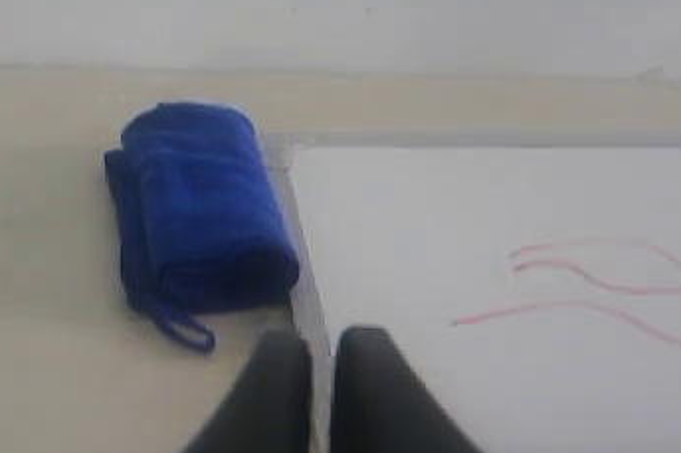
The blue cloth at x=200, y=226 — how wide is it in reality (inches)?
Somewhere near 3.2 in.

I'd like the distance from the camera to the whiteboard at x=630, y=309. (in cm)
It's roughly 47.4 cm from the lens.

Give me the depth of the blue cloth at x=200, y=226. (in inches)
Around 17.7 in.

